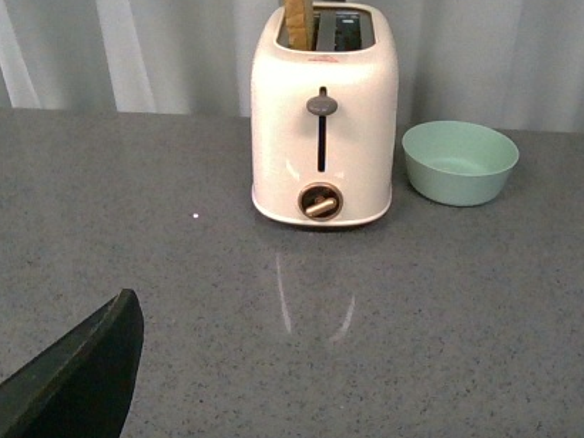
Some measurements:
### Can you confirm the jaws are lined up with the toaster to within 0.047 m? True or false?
False.

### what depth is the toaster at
Somewhere near 0.446 m.

